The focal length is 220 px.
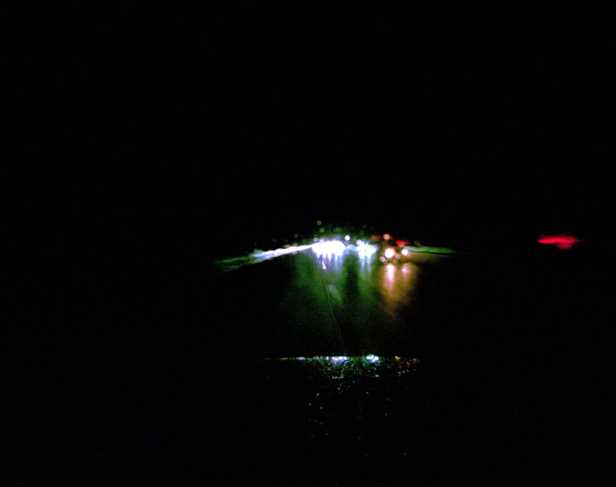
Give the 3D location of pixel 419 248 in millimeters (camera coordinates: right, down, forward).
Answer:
(14167, 375, 27910)

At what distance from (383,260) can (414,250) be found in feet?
40.2

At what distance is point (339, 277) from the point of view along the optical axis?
1049 cm

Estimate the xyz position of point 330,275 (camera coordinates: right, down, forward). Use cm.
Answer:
(109, 155, 1119)

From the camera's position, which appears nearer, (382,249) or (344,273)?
(344,273)

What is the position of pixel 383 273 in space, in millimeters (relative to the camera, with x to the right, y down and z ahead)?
(3981, 1471, 11653)

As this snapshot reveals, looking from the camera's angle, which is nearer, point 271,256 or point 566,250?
point 566,250

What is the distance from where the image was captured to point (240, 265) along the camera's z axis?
474 inches

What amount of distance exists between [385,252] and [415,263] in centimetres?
334

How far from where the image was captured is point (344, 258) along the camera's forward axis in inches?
938

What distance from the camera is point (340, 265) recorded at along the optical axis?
54.3 ft

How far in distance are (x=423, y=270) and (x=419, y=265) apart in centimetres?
274

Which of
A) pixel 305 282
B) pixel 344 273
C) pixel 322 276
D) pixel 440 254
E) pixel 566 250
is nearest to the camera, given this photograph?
pixel 305 282

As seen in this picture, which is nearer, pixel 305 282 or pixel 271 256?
pixel 305 282

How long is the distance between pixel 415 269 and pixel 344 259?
355 inches

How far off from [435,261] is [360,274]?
9.08 m

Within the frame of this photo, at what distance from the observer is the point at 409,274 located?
10.9 m

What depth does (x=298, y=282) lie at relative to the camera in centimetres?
938

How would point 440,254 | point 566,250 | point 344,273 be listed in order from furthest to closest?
point 440,254 → point 566,250 → point 344,273

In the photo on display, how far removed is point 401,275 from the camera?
35.1 ft

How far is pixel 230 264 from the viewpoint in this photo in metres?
10.6

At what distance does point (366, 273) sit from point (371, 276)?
48.3 inches

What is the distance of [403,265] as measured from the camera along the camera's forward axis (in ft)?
49.7
